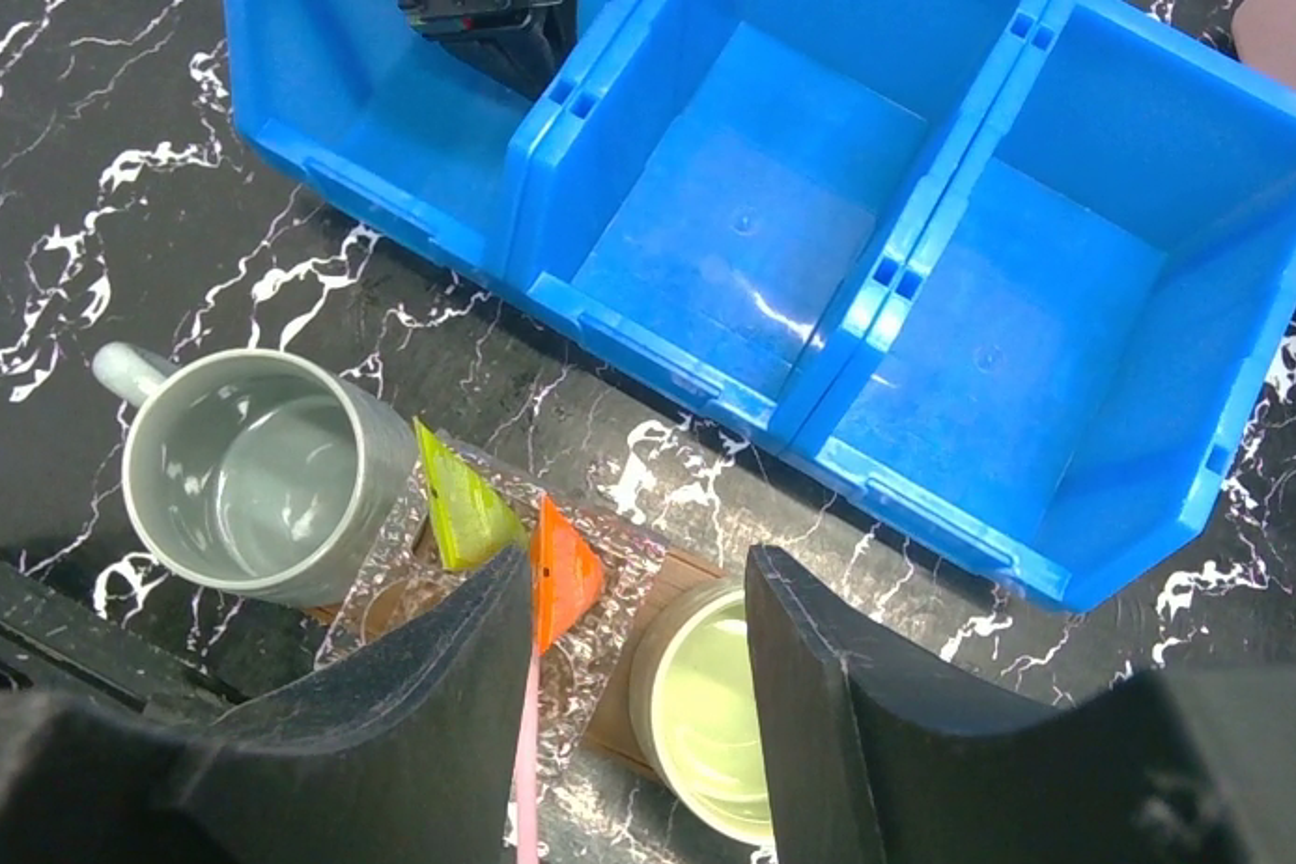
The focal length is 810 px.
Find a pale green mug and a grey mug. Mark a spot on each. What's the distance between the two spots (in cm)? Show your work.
Pale green mug: pixel (706, 700), depth ≈ 32.5 cm
Grey mug: pixel (251, 476), depth ≈ 37.2 cm
Offset across the image ≈ 22.5 cm
Depth offset = 37.2 - 32.5 = 4.7 cm
Straight-line distance = √(offset across the image² + depth offset²) = √(22.5² + 4.7²) = 23.0 cm
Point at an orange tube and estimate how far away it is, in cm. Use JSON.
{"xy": [564, 570], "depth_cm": 25.1}
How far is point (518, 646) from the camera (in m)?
0.13
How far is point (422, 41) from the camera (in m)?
0.46
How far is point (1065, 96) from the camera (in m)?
0.40
